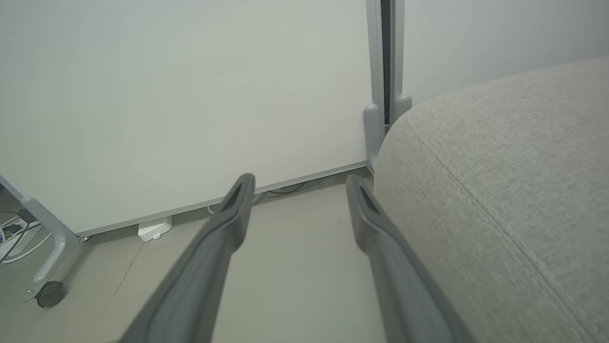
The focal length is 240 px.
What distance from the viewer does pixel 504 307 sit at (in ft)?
0.443

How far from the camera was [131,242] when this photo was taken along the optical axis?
732mm

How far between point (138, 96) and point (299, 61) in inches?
14.08

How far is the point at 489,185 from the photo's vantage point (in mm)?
174

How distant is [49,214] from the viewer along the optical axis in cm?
64.4

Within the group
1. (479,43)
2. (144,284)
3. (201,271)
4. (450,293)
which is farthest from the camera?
(144,284)

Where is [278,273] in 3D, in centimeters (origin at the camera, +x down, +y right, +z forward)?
(24.0, -5.7, 53.7)

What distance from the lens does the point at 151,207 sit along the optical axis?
2.217 ft

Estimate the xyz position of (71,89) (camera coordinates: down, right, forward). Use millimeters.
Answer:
(-170, -491, 470)

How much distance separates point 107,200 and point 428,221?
2.614 ft

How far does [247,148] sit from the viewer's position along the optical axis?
603 mm

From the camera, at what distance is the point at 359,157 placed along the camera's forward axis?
0.667 metres

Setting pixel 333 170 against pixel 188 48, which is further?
pixel 333 170

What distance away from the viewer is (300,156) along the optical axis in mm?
636

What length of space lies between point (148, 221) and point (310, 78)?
0.639m

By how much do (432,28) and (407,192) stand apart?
0.441 m

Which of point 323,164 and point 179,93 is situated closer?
point 179,93

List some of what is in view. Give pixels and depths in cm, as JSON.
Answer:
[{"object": "white panel", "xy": [191, 95], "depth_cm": 51.0}, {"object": "seat", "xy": [499, 190], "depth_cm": 16.7}, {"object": "caster", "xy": [50, 294], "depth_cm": 58.2}]
